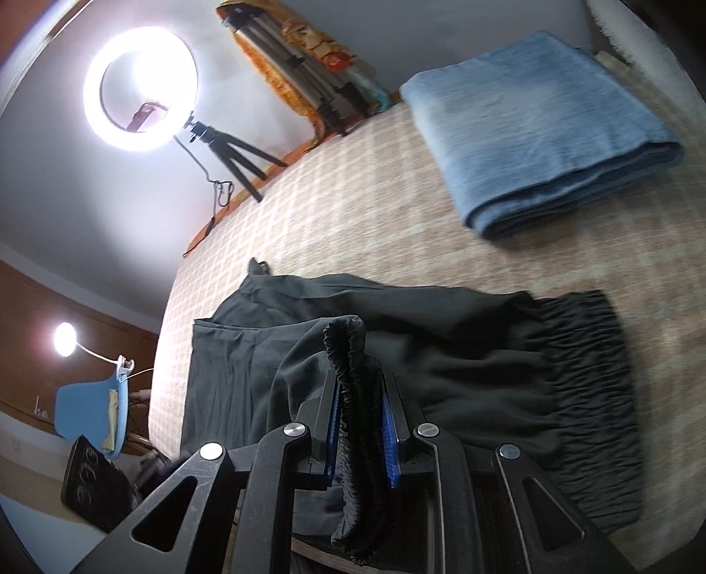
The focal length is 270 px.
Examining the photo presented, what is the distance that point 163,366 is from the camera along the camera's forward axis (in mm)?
540

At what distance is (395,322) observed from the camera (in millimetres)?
172

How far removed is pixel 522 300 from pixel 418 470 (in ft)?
0.34

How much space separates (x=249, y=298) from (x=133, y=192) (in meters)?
0.53

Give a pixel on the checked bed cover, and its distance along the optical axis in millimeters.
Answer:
(353, 198), 298 millimeters

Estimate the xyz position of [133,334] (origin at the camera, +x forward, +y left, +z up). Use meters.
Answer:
(1.353, 1.463, -0.199)

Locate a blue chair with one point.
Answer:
(88, 406)

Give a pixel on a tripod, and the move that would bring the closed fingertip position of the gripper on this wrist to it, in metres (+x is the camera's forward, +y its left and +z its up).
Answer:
(215, 141), offset (0.251, 0.252, 0.331)

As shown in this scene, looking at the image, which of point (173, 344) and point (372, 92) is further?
point (173, 344)

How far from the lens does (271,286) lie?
11.16 inches

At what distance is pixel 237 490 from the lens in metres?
0.06

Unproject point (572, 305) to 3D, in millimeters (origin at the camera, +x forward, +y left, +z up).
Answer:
(112, -116, -1)

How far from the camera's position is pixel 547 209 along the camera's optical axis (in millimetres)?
150

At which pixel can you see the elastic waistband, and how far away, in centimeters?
(353,353), 10.5 centimeters

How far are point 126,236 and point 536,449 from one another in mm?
1028

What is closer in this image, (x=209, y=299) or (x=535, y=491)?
(x=535, y=491)

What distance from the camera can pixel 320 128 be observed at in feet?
1.36

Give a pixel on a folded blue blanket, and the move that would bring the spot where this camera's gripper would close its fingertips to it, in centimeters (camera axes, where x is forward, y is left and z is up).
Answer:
(543,145), offset (1.8, -14.5, 16.0)

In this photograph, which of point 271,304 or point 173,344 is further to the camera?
point 173,344

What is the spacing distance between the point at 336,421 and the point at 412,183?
0.795ft

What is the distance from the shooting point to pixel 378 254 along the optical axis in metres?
0.25

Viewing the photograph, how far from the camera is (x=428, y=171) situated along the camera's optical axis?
24.7cm
